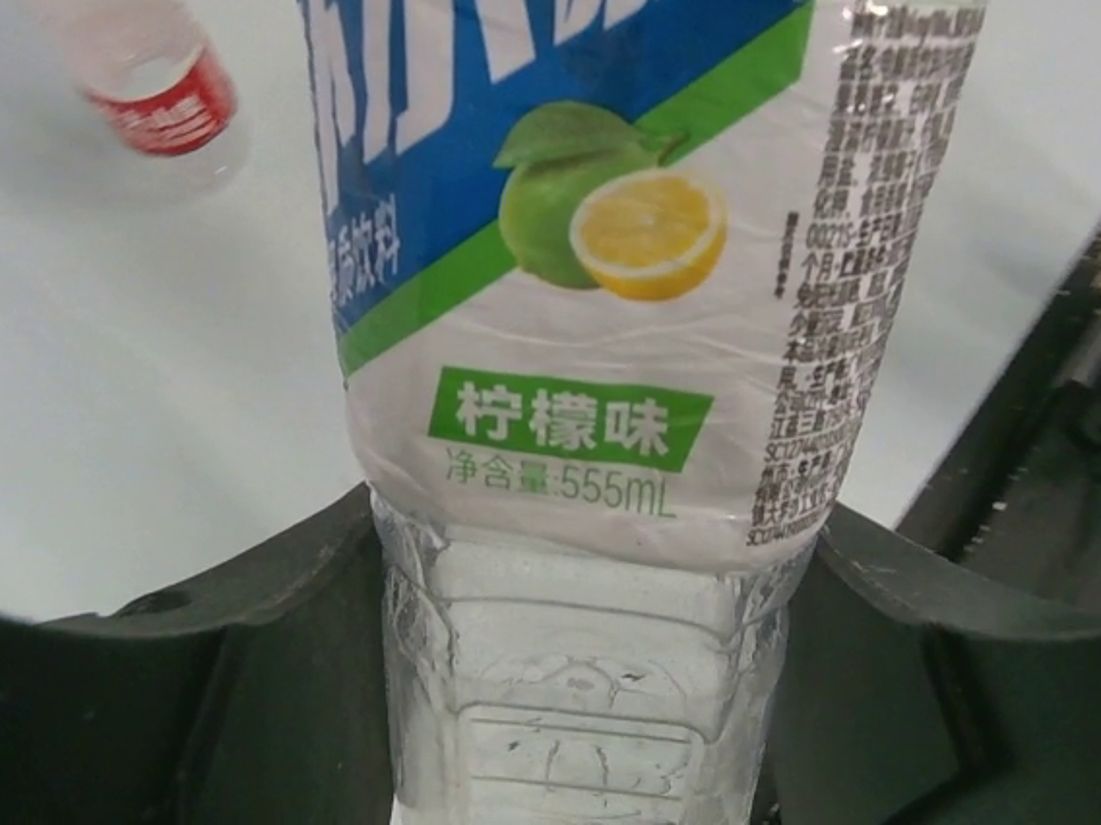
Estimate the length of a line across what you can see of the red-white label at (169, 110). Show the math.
Actual size ≈ 6.0 cm
Edge pixels: (116, 131), (231, 88)
Size in pixels = sqrt((231 - 116)^2 + (131 - 88)^2) = 123 px
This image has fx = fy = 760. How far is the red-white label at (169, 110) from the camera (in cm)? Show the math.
Depth = focal length * actual size / size in pixels = 760 * 6.0 / 123 = 37.1 cm
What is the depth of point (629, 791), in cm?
10.1
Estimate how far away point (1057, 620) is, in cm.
6.8
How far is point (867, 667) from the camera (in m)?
0.074
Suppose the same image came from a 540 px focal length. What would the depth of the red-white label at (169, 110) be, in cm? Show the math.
Depth = focal length * actual size / size in pixels = 540 * 6.0 / 123 = 26.3 cm
